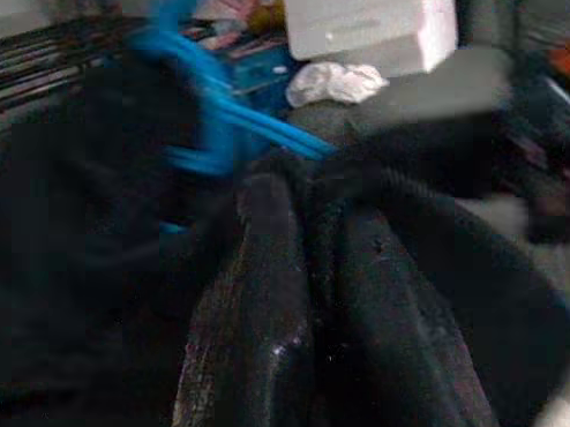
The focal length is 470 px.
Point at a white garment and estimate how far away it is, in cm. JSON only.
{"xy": [320, 81], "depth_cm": 111.5}
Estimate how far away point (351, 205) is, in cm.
7.9
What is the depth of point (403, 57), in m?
1.112
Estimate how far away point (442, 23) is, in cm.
119.9
